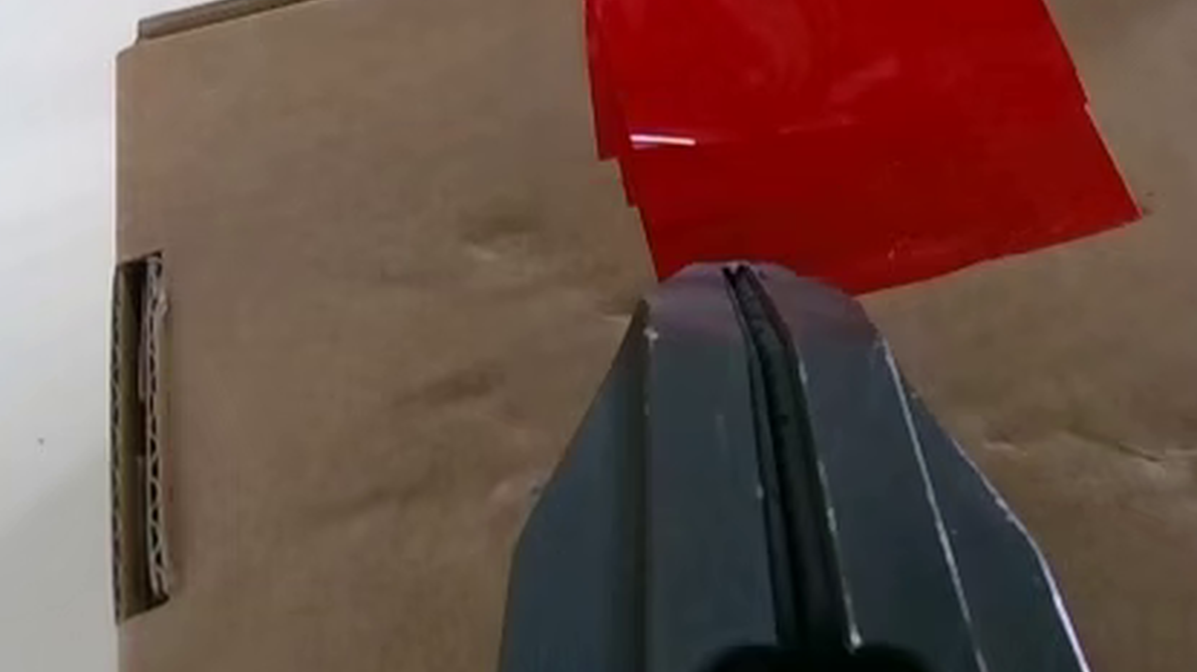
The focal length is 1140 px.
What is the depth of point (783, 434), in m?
0.068
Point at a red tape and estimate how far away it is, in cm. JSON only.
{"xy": [846, 59], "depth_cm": 12.6}
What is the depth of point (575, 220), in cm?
11.9
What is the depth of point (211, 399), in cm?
11.2
